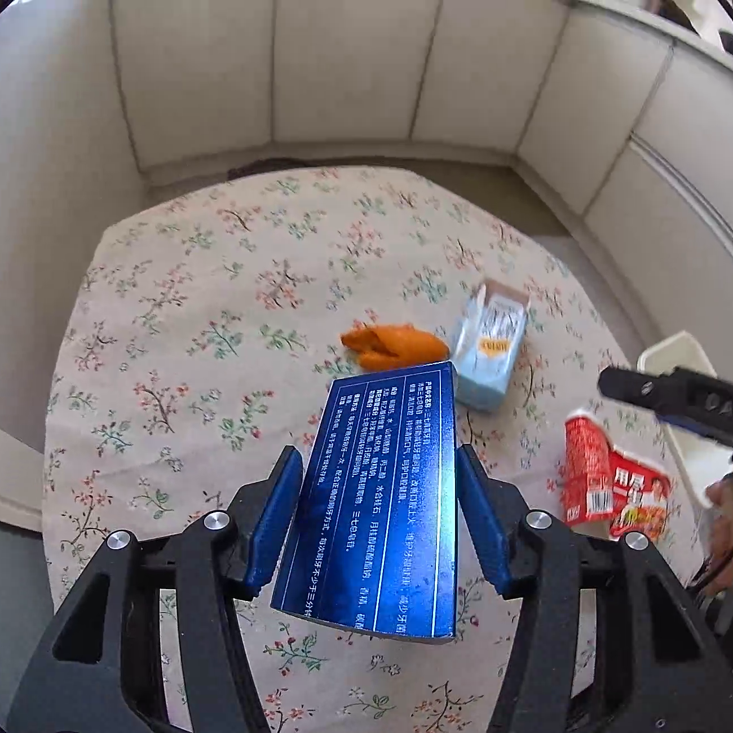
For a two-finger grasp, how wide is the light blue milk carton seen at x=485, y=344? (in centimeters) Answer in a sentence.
To fit around the light blue milk carton seen at x=485, y=344, the fingers should spread 5.5 centimeters.
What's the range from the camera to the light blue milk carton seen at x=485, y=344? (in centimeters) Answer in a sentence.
Looking through the camera, the light blue milk carton seen at x=485, y=344 is about 28.0 centimeters away.
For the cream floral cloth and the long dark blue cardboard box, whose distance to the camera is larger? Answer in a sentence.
Between the long dark blue cardboard box and the cream floral cloth, the one that lies farther from the camera is the cream floral cloth.
